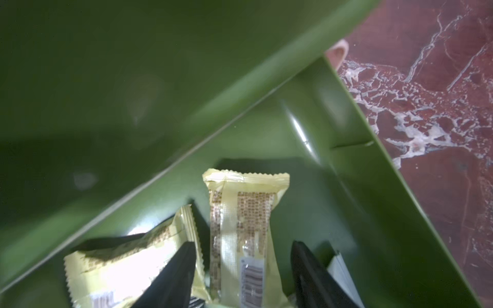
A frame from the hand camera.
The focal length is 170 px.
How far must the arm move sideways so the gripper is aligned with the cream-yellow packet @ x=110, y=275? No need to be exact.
8 centimetres to the left
